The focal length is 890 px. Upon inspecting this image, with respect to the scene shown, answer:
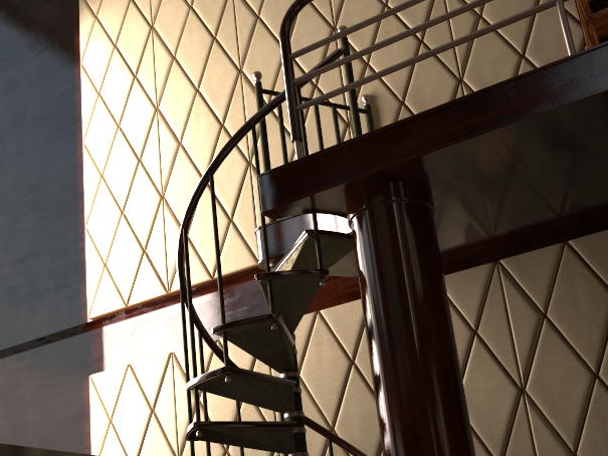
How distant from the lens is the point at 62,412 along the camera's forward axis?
506cm

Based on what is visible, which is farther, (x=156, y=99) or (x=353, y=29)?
(x=156, y=99)

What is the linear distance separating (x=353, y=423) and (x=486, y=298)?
833 mm

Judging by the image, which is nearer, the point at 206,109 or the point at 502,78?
the point at 502,78

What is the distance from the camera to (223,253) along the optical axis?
477 centimetres

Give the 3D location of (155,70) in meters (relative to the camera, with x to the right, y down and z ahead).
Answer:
(-0.91, -0.96, 5.47)

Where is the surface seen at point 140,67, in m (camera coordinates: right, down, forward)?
(-1.02, -0.99, 5.54)

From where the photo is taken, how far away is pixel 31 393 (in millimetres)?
5234

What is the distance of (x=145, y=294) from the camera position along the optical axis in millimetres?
4965

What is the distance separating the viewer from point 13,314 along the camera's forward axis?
5.51 metres

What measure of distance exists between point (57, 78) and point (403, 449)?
13.1ft

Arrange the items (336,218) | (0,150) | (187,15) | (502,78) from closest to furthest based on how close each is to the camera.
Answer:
(336,218) → (502,78) → (187,15) → (0,150)

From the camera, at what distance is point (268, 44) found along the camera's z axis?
5.05 meters

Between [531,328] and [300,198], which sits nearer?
[300,198]

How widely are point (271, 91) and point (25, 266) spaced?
2.26 metres

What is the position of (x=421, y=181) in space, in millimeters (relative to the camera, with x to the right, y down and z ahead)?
(427, -168, 3298)

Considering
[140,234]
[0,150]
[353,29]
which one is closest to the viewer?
[353,29]

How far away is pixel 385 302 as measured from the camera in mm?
3130

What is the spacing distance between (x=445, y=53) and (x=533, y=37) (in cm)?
42

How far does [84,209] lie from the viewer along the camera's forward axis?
546 centimetres

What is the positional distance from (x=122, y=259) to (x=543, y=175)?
2645mm

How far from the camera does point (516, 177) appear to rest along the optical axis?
3361 millimetres

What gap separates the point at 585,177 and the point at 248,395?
1.53 metres
